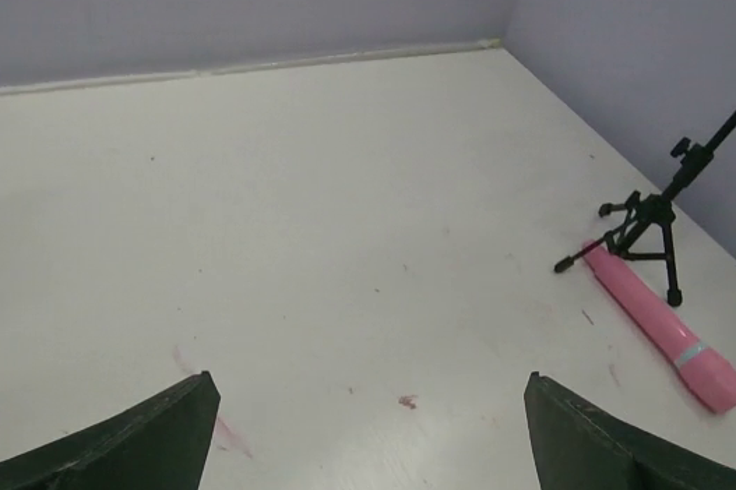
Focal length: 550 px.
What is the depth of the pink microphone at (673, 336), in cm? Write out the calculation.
True size ≈ 22.0 cm
Endpoints: (595, 249), (735, 405)
Apparent size = √((735 − 595)² + (405 − 249)²) = 210 px
Depth = focal length × true size / apparent size = 550 × 22.0 / 210 = 57.6 cm
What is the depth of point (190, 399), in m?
0.130
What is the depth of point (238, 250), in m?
0.512
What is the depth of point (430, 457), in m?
0.445
